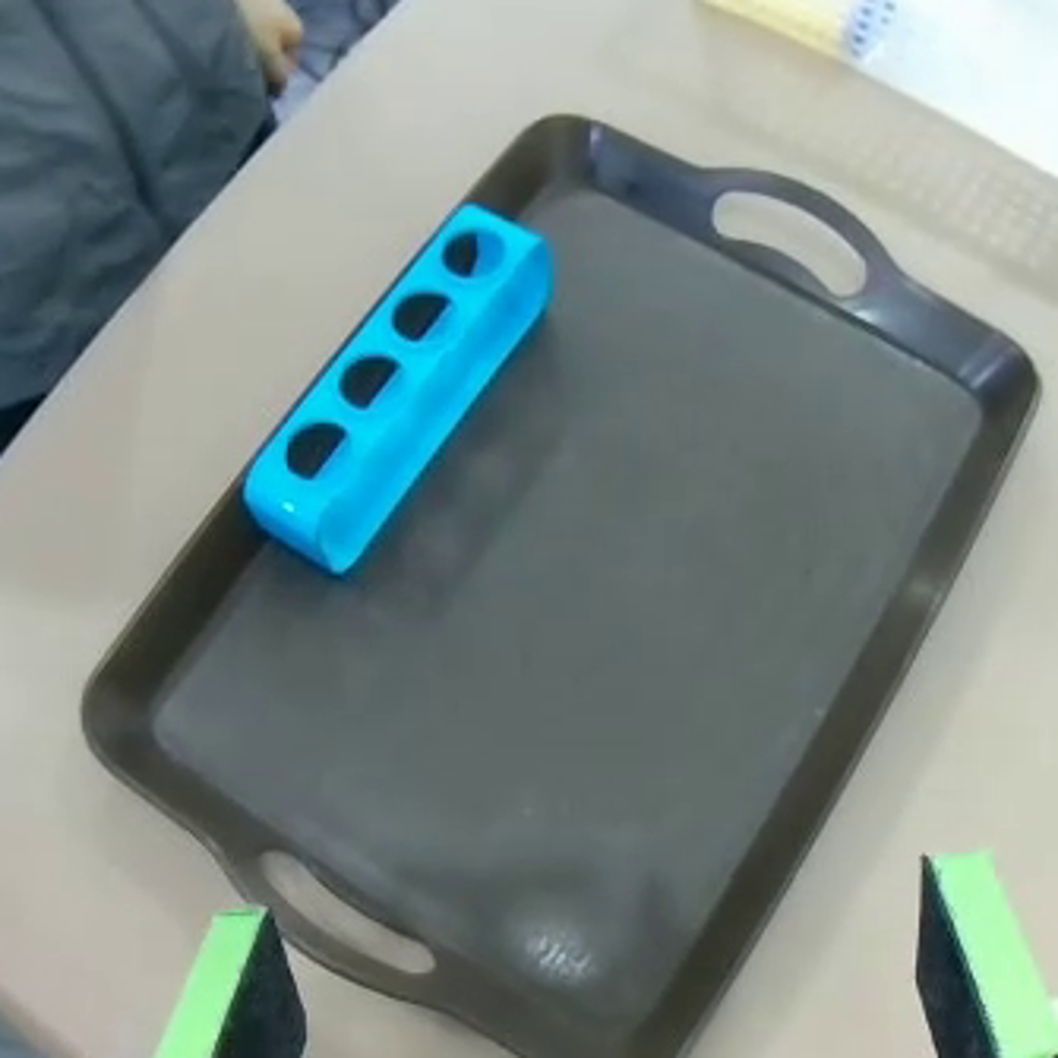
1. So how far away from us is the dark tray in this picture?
The distance from the camera to the dark tray is 0.477 m.
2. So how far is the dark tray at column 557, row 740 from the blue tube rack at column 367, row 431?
The real-world distance between the dark tray at column 557, row 740 and the blue tube rack at column 367, row 431 is approximately 0.150 m.
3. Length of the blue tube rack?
The real-world length of the blue tube rack comes to approximately 0.172 m.
